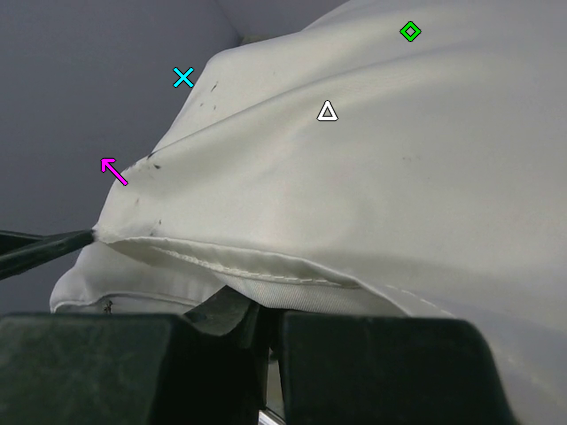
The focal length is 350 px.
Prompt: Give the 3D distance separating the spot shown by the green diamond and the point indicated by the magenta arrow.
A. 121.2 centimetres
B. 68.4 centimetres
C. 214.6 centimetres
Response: B

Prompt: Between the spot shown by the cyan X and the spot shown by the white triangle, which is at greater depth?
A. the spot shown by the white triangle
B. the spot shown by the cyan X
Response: B

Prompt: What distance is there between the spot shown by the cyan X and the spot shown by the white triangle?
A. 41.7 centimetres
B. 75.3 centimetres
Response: B

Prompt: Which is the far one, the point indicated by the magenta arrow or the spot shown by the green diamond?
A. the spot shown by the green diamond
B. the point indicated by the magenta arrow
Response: B

